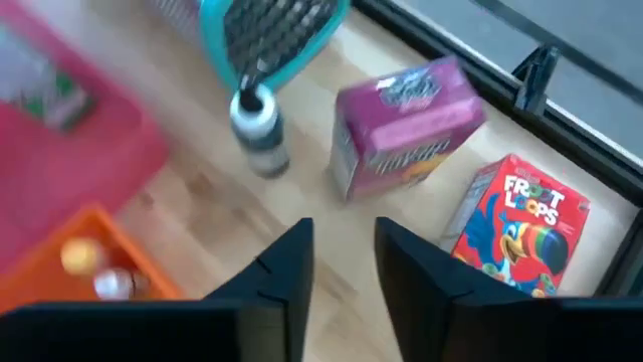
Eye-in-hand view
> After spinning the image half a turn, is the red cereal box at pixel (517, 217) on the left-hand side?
yes
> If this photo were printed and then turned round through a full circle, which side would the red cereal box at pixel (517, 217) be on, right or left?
right
